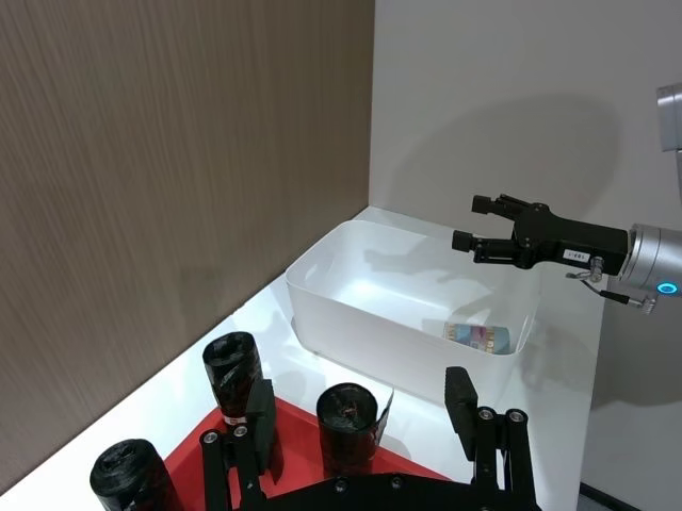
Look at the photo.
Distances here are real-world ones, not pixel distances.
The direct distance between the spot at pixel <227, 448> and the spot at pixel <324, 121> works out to 0.643 m.
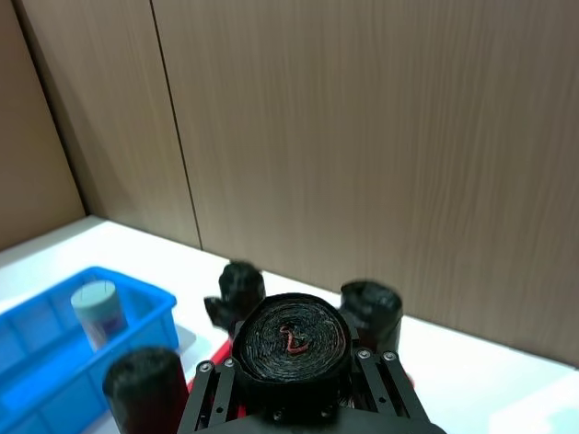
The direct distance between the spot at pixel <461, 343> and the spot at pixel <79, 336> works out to 0.495 m.
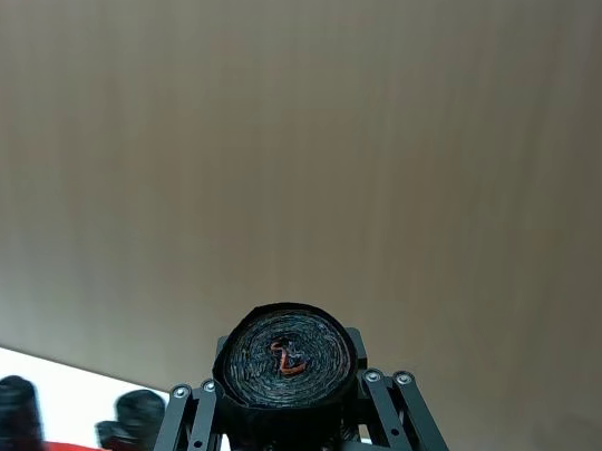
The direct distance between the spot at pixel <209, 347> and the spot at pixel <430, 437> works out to 0.453 m.
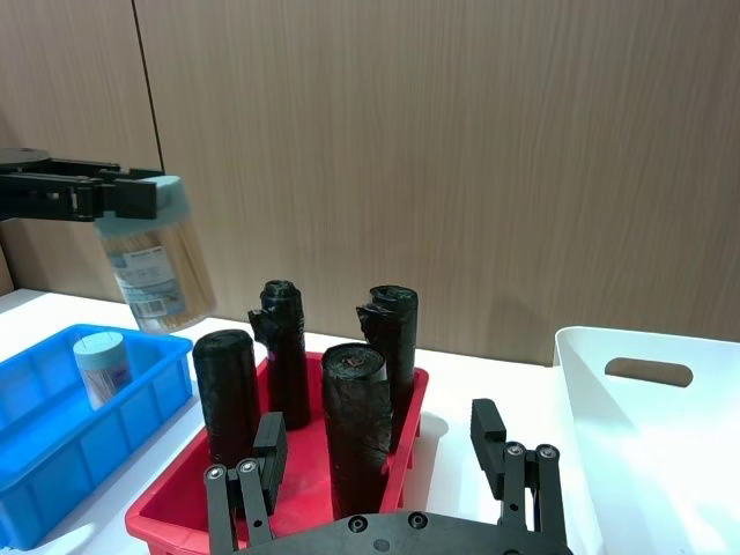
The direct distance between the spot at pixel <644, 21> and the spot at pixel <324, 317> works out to 0.521 m.
